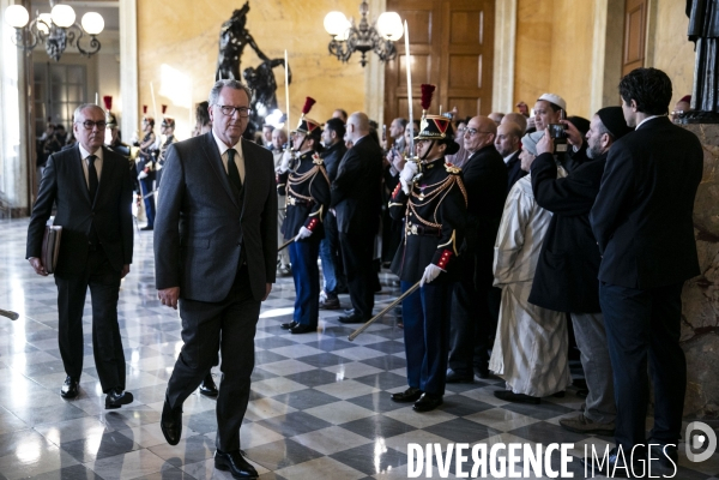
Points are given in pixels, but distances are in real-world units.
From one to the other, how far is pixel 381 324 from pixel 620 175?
3.87m

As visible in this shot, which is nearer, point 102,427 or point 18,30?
point 102,427

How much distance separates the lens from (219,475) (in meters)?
3.90

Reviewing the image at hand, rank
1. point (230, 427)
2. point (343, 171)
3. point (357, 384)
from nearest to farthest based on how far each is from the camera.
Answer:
point (230, 427) < point (357, 384) < point (343, 171)

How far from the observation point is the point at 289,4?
50.3ft

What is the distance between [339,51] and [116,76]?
14356 mm

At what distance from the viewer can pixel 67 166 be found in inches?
192

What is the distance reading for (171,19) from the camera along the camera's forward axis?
50.5ft

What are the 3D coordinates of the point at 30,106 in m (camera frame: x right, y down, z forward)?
(-6.26, -2.54, 15.98)

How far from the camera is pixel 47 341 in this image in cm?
650

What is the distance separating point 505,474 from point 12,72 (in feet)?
46.5

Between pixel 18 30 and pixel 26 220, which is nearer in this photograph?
pixel 18 30

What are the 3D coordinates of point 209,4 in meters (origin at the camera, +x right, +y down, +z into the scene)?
(-2.75, -4.31, 15.36)

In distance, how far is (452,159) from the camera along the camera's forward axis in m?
7.78

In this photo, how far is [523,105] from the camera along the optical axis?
9273 millimetres

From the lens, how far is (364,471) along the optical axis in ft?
13.1

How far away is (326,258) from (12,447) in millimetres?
4464

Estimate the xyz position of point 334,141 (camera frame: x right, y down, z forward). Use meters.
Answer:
(-0.23, -0.94, 7.98)

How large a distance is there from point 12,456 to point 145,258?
277 inches

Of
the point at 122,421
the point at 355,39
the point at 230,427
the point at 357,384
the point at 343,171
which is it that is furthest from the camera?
the point at 355,39

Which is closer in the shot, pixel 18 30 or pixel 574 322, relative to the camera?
pixel 574 322

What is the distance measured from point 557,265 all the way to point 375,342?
7.71ft

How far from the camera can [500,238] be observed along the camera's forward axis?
5195 mm
